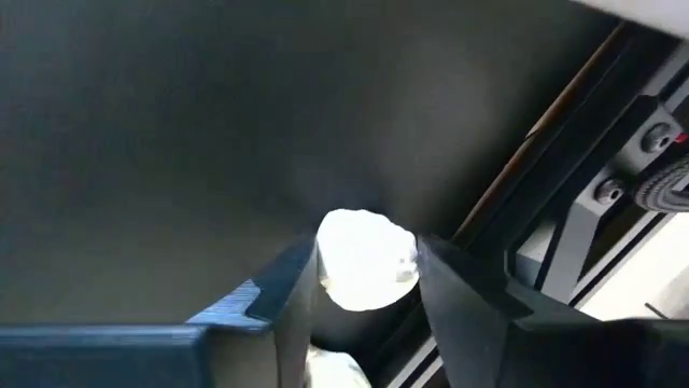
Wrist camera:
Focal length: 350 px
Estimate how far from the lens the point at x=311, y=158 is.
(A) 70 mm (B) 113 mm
B
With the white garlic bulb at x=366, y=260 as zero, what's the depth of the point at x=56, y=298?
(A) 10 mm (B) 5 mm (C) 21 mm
C
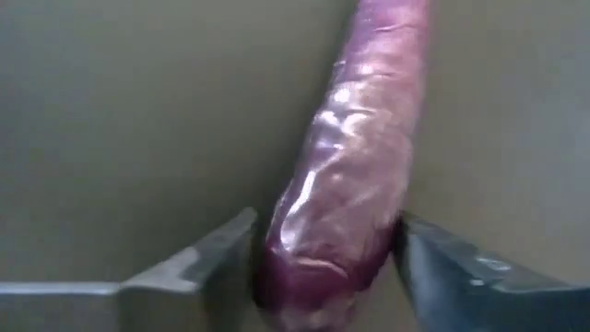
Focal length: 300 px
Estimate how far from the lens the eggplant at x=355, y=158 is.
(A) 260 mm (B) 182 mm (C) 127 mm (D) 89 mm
D
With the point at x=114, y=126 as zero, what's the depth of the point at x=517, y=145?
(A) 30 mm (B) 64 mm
A
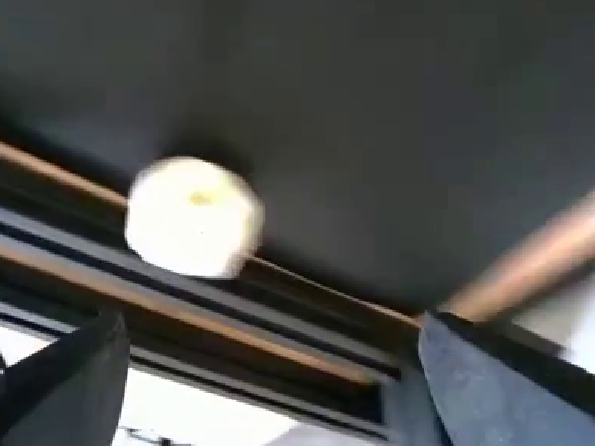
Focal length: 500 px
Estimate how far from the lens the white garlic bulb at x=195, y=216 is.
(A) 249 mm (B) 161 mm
B
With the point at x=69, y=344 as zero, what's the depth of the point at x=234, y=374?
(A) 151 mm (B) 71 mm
A
